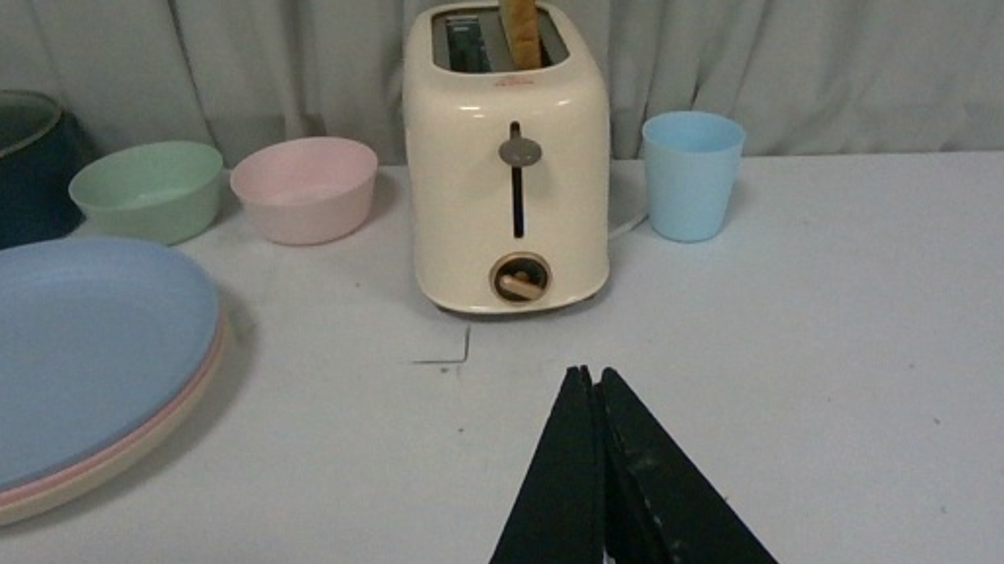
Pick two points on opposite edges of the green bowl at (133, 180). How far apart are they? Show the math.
Actual span ≈ 11.7 cm
Edges: (71, 192), (219, 192)
Span in the image = 219 − 71 = 148 px
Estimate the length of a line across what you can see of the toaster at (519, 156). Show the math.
Actual span ≈ 12.5 cm
Edges: (409, 164), (608, 150)
Span in the image = √((608 − 409)² + (164 − 150)²) = 199 px
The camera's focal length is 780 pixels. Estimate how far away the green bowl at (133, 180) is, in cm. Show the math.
Depth = focal length × actual span ÷ span in the image = 780 × 11.7 ÷ 148 = 61.7 cm
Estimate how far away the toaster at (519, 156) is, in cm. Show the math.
Depth = focal length × actual span ÷ span in the image = 780 × 12.5 ÷ 199 = 49.0 cm
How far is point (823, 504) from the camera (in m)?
0.396
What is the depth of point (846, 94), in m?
0.688
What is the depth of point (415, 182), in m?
0.499
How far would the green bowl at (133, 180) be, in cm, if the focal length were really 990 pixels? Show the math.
Depth = focal length × actual span ÷ span in the image = 990 × 11.7 ÷ 148 = 78.3 cm
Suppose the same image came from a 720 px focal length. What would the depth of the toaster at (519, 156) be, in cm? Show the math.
Depth = focal length × actual span ÷ span in the image = 720 × 12.5 ÷ 199 = 45.2 cm
